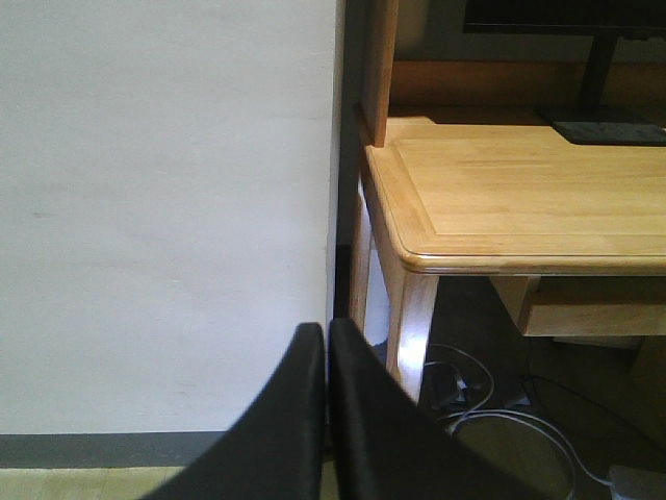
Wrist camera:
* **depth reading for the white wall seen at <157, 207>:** 80 cm
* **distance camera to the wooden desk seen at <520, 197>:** 64 cm
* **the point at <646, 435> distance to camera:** 125 cm
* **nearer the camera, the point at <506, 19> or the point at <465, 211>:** the point at <465, 211>
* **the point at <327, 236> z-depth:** 84 cm
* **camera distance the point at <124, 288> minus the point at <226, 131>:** 13 cm
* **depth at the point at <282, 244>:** 85 cm
